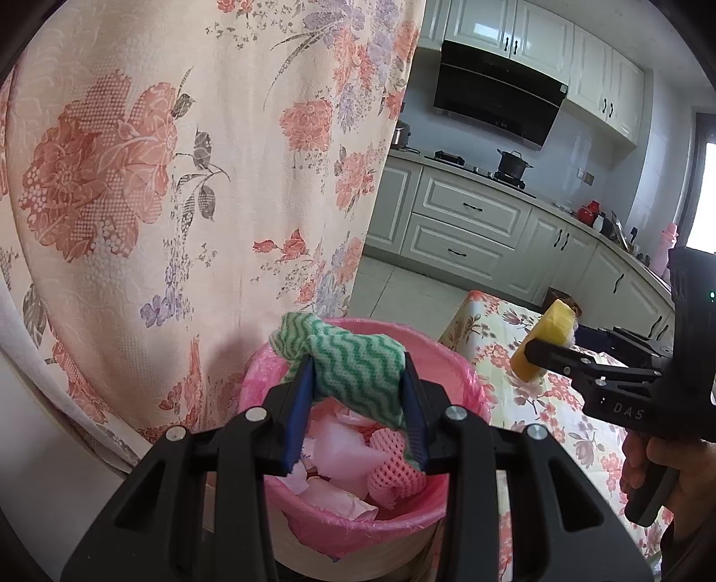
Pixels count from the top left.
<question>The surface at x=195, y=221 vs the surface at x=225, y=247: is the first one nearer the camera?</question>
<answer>Yes.</answer>
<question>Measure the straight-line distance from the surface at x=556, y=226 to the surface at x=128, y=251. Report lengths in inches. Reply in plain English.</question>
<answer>Just about 76.7in.</answer>
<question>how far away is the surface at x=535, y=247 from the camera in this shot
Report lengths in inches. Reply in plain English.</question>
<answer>About 59.6in.</answer>
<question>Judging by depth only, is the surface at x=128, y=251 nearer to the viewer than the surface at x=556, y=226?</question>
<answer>Yes.</answer>
